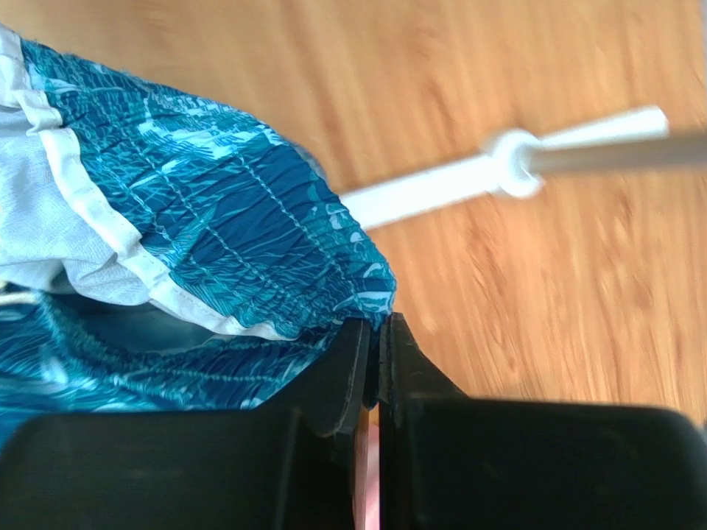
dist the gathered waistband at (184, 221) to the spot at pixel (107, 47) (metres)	0.238
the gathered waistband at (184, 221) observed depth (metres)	0.136
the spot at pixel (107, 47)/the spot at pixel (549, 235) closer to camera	spot at pixel (107, 47)
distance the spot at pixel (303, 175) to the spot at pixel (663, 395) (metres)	0.647
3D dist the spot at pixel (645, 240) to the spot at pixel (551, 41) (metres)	0.253
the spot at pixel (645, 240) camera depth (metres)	0.524
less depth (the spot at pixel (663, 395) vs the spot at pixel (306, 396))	spot at pixel (306, 396)
